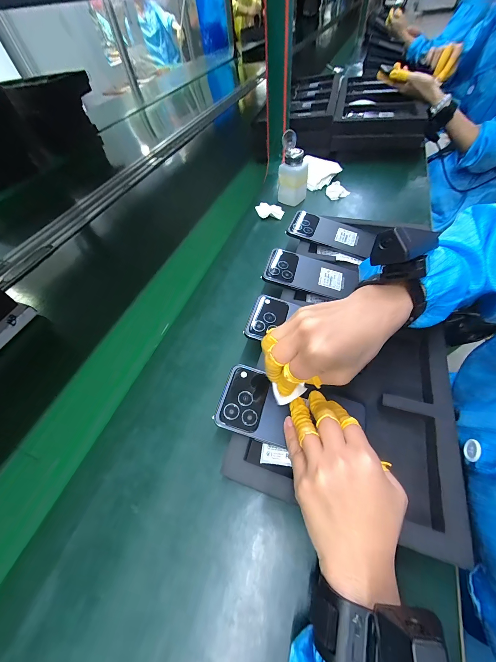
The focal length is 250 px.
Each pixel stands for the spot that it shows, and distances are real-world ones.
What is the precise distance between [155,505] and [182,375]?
150 mm

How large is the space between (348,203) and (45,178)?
3.293ft

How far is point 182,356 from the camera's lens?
370 mm

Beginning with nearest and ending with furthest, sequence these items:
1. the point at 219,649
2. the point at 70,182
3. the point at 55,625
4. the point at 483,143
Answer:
the point at 219,649 < the point at 55,625 < the point at 483,143 < the point at 70,182

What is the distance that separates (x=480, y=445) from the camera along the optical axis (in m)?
0.230

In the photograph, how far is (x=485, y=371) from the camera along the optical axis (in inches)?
10.75

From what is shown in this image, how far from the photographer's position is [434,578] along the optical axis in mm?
217

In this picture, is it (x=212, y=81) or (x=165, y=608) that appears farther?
(x=212, y=81)

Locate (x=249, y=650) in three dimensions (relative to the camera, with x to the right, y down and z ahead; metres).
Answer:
(0.002, 0.261, 0.205)

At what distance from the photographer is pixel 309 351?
210 mm

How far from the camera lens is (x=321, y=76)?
852 millimetres

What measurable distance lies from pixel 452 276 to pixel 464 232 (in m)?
0.059

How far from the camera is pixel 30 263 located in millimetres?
544

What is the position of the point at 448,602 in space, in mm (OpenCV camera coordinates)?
(163, 221, 204)

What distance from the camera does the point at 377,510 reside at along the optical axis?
0.624ft

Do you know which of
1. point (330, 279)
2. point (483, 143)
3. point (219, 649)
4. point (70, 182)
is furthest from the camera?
point (70, 182)

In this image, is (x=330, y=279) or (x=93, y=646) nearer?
(x=93, y=646)

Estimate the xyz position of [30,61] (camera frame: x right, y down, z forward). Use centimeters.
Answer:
(-131.1, -161.7, 151.1)

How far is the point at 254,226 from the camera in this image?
0.543 meters

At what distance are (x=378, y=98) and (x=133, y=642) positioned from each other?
3.762 ft

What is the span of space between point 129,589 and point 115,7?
2648 millimetres

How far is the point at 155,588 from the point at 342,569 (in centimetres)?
17.8

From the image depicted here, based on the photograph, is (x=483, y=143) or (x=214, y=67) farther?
(x=214, y=67)
